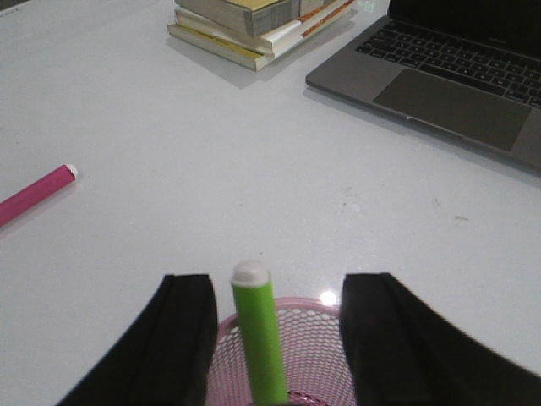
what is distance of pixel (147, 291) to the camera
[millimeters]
291 millimeters
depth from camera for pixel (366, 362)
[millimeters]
82 millimeters
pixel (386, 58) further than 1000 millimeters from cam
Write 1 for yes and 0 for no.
0
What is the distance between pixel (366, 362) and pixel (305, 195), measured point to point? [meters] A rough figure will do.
0.27 meters
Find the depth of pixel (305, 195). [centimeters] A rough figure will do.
35 centimeters
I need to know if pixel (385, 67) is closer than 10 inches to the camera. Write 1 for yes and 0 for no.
0
